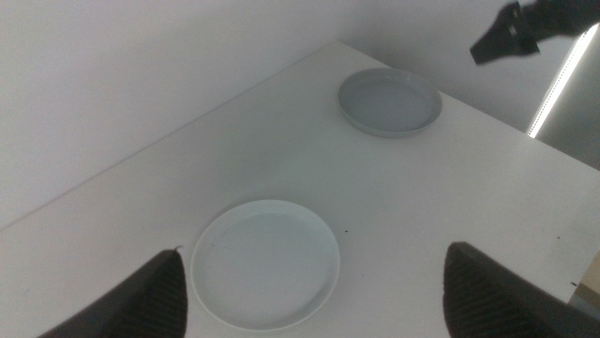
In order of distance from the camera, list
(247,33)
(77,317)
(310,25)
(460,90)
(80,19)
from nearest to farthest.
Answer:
(77,317) → (80,19) → (247,33) → (310,25) → (460,90)

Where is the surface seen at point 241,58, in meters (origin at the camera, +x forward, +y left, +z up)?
(0.756, 0.103, 0.196)

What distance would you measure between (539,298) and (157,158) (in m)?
0.688

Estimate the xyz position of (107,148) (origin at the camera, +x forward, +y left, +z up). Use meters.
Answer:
(0.651, 0.293, 0.031)

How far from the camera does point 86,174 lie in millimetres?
649

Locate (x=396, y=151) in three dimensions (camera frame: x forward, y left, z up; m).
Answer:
(0.693, -0.157, 0.029)

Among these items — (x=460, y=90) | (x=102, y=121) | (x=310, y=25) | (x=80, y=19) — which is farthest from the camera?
(x=460, y=90)

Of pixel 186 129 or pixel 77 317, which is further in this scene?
pixel 186 129

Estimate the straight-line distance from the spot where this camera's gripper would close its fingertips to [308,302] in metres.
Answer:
0.428

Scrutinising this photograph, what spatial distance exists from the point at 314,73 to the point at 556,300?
797 mm

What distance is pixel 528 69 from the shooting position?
0.788 meters

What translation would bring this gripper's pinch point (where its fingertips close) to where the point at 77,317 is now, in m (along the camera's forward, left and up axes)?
(-0.036, 0.047, 0.002)

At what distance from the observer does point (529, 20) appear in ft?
1.221

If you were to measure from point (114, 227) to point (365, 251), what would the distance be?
35.9 cm

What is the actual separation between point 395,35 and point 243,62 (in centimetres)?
38.4

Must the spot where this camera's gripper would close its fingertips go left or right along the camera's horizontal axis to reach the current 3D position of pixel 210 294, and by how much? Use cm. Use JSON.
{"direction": "left", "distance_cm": 11.6}

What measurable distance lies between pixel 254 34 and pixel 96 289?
47.7cm

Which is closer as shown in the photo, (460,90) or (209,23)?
(209,23)

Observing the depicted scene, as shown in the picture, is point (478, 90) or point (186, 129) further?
point (478, 90)

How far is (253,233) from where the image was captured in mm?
602

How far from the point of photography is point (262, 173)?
0.683m

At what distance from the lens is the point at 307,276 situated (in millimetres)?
553

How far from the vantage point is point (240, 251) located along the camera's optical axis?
583 mm

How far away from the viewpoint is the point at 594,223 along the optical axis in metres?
0.604

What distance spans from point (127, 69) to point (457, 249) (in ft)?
1.952

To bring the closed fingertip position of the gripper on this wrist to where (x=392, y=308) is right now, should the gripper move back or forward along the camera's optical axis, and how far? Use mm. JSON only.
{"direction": "forward", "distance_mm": 402}

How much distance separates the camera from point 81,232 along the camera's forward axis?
23.98 inches
